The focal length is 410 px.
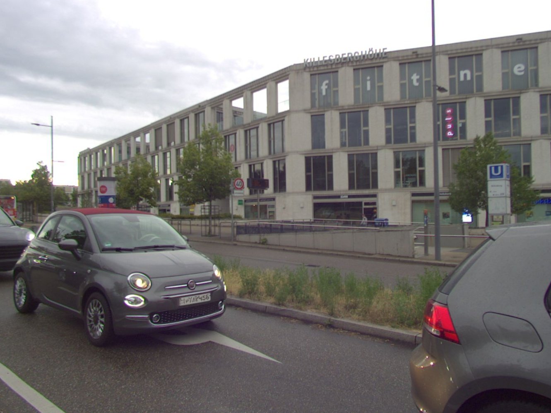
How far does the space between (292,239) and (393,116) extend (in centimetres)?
2386

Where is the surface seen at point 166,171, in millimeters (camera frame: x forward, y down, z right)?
(62667, -5190, -16505)

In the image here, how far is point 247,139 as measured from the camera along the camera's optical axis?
4754cm

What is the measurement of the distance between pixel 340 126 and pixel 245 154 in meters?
12.4

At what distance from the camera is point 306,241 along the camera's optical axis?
1814 cm

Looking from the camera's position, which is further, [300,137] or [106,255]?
[300,137]

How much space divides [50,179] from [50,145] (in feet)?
23.2

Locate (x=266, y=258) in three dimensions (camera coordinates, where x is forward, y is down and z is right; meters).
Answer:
(15.54, 1.88, -0.32)

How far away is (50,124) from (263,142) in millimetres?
20674

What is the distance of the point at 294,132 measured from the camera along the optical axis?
133 ft

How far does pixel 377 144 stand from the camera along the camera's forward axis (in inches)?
1500

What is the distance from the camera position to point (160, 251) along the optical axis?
5.06 metres

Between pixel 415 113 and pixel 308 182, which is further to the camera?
pixel 308 182

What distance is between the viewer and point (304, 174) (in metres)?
40.5

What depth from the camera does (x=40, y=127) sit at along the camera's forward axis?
39006mm

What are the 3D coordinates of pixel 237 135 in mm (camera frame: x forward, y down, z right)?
(47709, -8017, -4328)

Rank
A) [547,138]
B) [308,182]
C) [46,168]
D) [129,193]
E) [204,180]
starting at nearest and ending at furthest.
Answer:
[204,180]
[129,193]
[547,138]
[308,182]
[46,168]

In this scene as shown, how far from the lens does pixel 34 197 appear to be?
144 feet

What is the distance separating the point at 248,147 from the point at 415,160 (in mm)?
18657

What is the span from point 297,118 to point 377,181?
32.4 ft

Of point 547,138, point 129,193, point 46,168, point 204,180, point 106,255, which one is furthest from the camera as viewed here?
point 46,168

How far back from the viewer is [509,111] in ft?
115

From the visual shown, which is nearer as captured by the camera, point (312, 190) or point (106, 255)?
point (106, 255)
